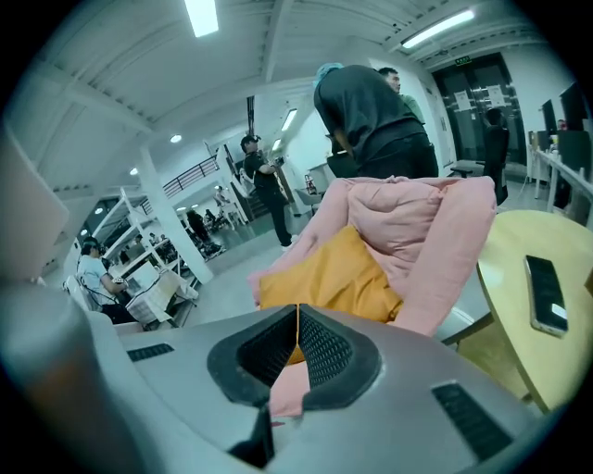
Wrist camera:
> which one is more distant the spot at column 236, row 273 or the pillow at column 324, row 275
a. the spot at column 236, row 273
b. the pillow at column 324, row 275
a.
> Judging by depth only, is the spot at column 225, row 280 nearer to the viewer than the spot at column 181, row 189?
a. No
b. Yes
b.
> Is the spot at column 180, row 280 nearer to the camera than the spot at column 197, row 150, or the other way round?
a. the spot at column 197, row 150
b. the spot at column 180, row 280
b.
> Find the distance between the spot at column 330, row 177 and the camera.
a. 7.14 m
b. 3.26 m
b.
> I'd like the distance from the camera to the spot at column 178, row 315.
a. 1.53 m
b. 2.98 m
a.
